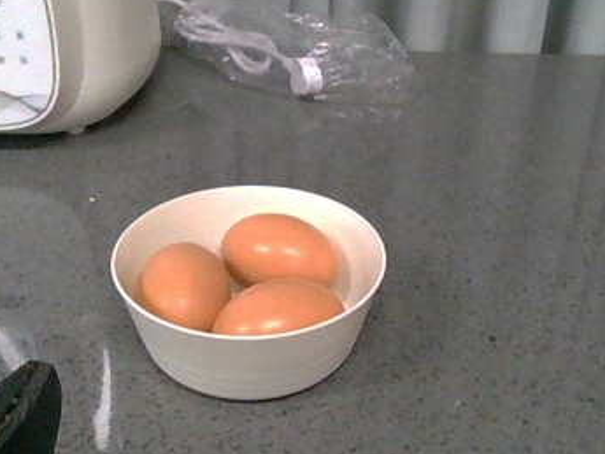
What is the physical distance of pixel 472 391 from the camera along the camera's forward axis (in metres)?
0.301

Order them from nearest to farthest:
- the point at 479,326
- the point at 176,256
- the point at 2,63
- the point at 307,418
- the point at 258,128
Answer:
1. the point at 307,418
2. the point at 176,256
3. the point at 479,326
4. the point at 2,63
5. the point at 258,128

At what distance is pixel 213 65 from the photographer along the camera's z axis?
0.681 meters

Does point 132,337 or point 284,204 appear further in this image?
point 284,204

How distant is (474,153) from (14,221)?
320mm

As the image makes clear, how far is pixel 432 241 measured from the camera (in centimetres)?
40.6

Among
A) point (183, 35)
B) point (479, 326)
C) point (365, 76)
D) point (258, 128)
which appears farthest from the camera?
point (183, 35)

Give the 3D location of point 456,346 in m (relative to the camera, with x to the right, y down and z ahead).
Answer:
(0.071, 0.055, 0.326)

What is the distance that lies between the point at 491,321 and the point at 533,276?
5.2cm

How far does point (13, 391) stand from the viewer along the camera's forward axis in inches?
3.50

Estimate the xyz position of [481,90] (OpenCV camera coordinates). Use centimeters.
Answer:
(16.0, -12.3, 63.4)

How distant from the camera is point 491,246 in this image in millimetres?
404

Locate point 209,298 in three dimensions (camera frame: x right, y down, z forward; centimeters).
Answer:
(-3.9, 3.0, 29.3)

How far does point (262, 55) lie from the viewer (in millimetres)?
651

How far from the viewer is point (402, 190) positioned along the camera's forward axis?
0.463 meters

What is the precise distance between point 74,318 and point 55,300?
2.0 centimetres

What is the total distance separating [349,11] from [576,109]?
246 mm

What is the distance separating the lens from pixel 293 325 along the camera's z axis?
273 millimetres

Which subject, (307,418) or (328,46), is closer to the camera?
(307,418)

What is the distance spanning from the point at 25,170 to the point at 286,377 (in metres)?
0.285

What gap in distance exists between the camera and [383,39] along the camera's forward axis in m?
0.615

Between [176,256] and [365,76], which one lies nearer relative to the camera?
[176,256]

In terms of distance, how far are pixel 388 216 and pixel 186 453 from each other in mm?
213
